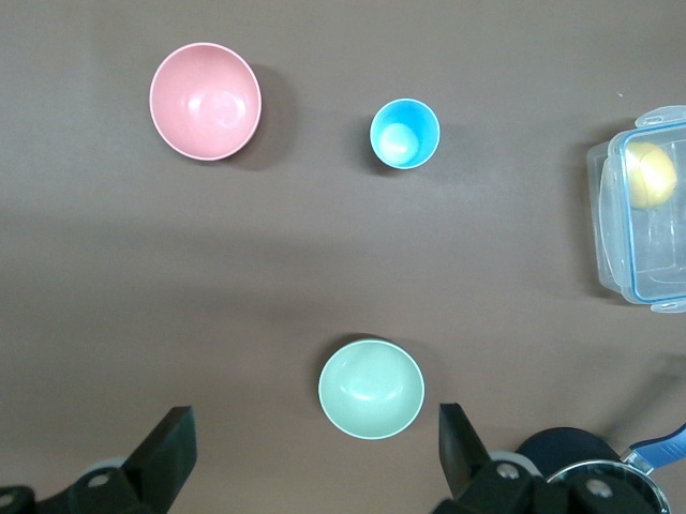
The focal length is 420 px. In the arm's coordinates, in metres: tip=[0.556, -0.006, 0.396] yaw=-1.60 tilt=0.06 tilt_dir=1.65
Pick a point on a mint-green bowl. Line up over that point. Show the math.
Mint-green bowl: pixel (370, 380)
Where the gripper would land: (353, 266)
Offset right in the picture ~ 0.022 m
Offset up in the picture ~ -0.160 m
Picture right, in the arm's axes = (cos(yaw), sin(yaw)) = (cos(-1.60), sin(-1.60)) = (-0.029, -1.000)
Picture up, in the arm's axes = (-sin(yaw), cos(yaw)) = (1.000, -0.029)
Move = offset right * picture right + offset up * picture up = 0.022 * (-0.029, -1.000) + (-0.160) * (1.000, -0.029) = (-0.161, -0.017) m
New position = tip + move = (0.556, -0.006) + (-0.161, -0.017) = (0.395, -0.023) m
Distance to move = sqrt((-0.161)**2 + (-0.017)**2) = 0.162 m
Lined up to begin with (within 0.02 m)? 0.162 >= 0.02, so no
